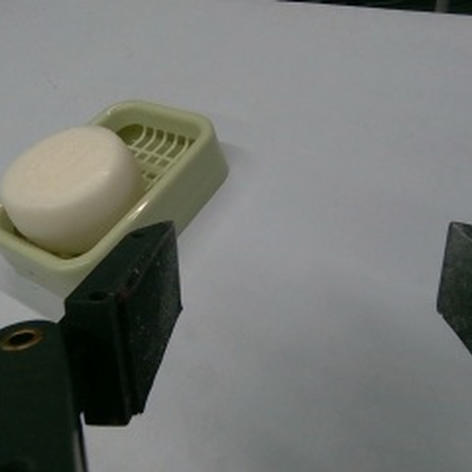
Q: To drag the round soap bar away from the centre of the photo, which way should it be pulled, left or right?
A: left
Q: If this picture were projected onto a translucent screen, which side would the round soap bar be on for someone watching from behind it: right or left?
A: right
